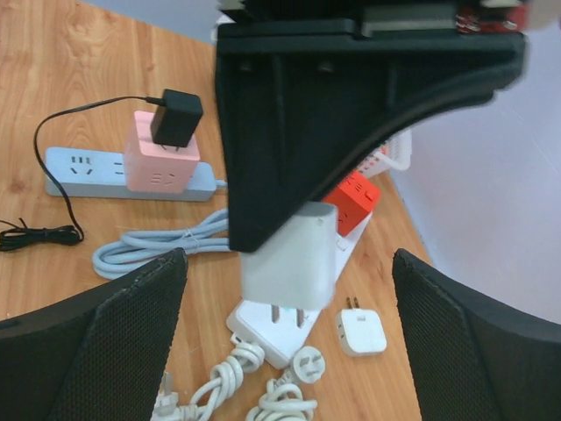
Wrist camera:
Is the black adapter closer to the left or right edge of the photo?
left
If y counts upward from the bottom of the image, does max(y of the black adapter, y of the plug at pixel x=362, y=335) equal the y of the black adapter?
yes
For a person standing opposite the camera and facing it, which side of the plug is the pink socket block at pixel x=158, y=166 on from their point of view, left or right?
right
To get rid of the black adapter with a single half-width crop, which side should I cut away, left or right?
left
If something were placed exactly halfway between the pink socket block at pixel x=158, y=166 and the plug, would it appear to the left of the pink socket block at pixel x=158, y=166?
no
